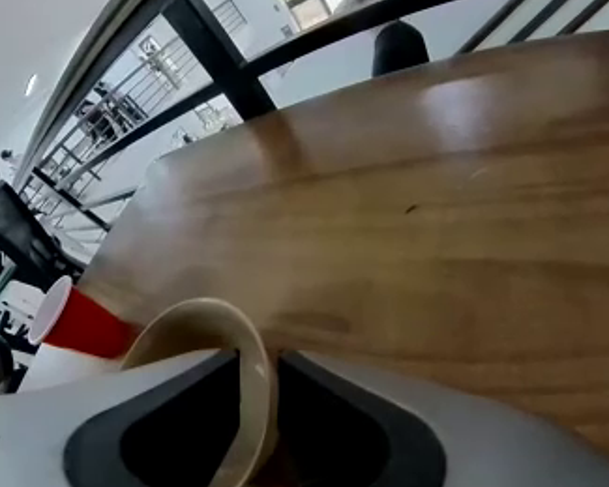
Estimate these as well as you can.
Tell me the distance from the viewpoint to point (x=223, y=55).

Around 39.2 cm.

Am I right that point (x=280, y=244) is closer to the camera than point (x=411, y=214), or not? Write 1 for yes and 0 for no.

0

From where this photo was taken, how far away is point (x=443, y=156)?

Around 20.2 cm.

Along the viewing direction, how far away is point (x=471, y=306)?

Around 14.3 cm.

How far does point (x=302, y=317) sit from point (x=280, y=244)?

Around 6.9 cm.

How much deeper does point (x=418, y=102) sit in the image than point (x=302, y=317)?

Around 6.0 cm.

